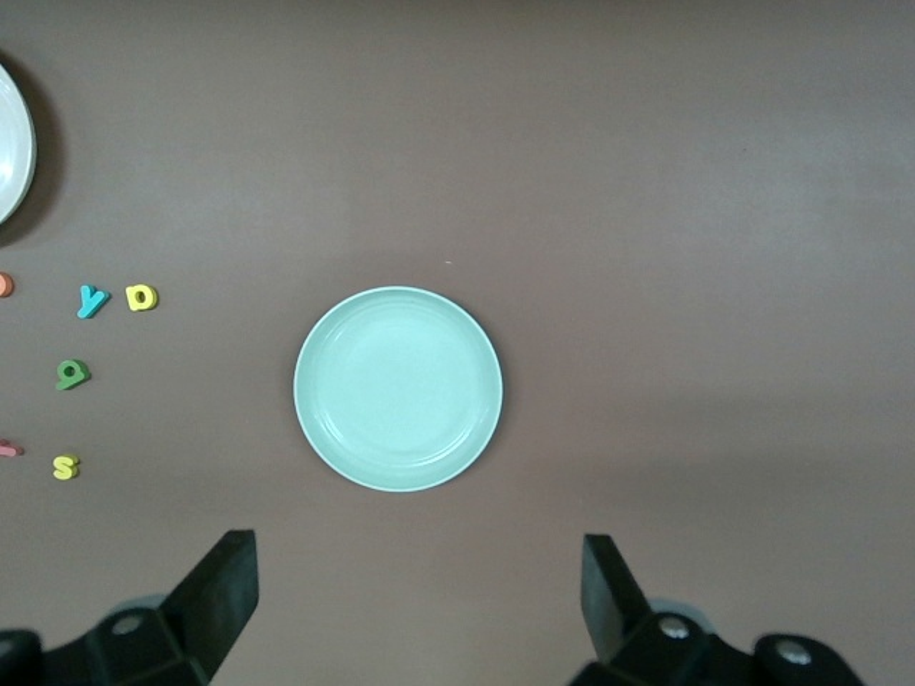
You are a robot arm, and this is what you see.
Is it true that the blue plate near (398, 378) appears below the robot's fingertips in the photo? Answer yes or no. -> no
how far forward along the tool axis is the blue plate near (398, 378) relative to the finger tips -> 380 millimeters
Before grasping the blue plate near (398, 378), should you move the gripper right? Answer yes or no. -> no
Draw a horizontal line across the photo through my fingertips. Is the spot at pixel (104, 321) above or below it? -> above
